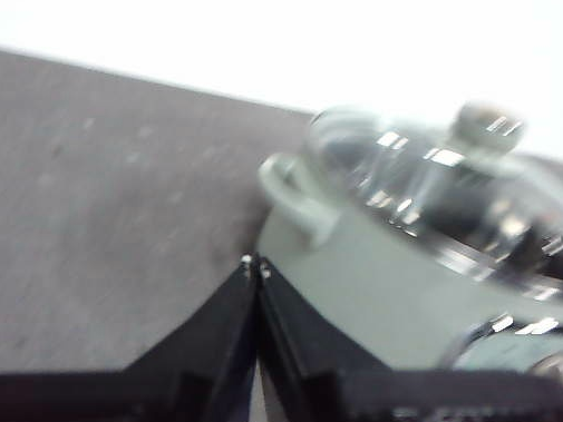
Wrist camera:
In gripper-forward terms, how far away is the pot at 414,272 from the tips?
About 134 mm, forward only.
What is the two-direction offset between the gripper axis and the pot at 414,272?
It's 90 mm to the right and 82 mm down in the gripper's frame.
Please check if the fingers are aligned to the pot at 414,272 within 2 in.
Nope.
